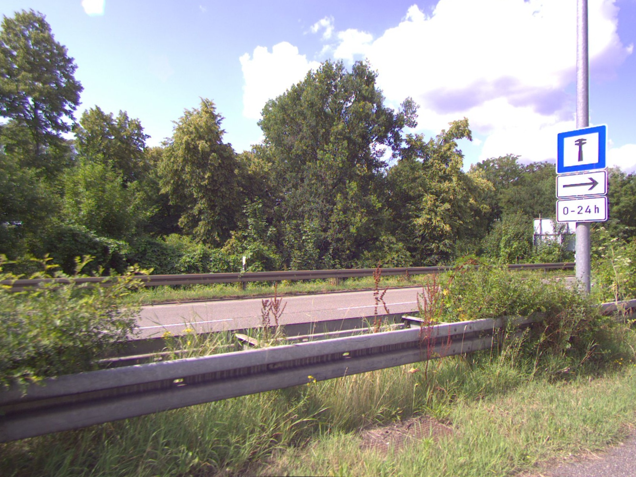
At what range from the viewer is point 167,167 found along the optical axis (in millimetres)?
29157

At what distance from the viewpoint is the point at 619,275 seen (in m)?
6.40

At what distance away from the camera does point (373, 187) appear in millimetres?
35546

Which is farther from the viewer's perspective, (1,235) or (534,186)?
(534,186)

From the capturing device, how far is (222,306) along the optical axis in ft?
33.9

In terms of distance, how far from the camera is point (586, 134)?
19.0ft

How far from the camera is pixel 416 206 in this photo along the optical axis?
31228mm

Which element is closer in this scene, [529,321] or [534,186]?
[529,321]

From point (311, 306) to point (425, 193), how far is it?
2193 centimetres

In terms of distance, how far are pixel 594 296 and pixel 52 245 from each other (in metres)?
15.2

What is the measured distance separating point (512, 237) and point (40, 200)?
27.8 metres

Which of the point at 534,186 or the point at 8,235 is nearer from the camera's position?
the point at 8,235

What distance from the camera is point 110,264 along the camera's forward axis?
49.1 feet

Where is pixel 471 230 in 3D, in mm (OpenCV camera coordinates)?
(20791, -1077, 54338)

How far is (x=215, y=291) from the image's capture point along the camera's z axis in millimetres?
12447

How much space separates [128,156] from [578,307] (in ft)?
143

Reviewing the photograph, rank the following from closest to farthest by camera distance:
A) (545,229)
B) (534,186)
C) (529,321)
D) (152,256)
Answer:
1. (529,321)
2. (152,256)
3. (545,229)
4. (534,186)

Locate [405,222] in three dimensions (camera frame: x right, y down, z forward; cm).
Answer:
(676, -123, 3083)

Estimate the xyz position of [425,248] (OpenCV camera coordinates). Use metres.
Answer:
(8.13, 0.75, 30.17)

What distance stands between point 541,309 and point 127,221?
1629 centimetres

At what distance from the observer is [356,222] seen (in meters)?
27.9

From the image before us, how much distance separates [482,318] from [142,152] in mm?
45239

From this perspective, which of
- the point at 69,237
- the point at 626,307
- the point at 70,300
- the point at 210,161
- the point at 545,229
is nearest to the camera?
the point at 626,307
